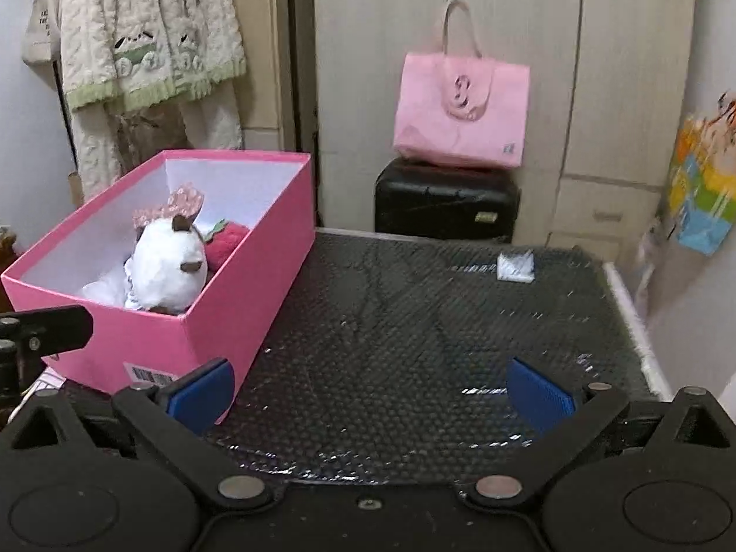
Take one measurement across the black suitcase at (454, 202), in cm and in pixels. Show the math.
True span: about 34.7 cm
Opposite edges: (375, 193), (517, 210)
Span in pixels = sqrt((517 - 375)^2 + (210 - 193)^2) = 143 px
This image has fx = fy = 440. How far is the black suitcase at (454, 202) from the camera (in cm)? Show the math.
Distance from the camera = focal length * true span / span in pixels = 440 * 34.7 / 143 = 106.8 cm
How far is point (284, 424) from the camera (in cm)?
30.8
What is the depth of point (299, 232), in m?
0.458
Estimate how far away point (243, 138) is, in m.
1.386
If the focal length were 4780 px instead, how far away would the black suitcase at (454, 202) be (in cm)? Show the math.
Distance from the camera = focal length * true span / span in pixels = 4780 * 34.7 / 143 = 1159.9 cm
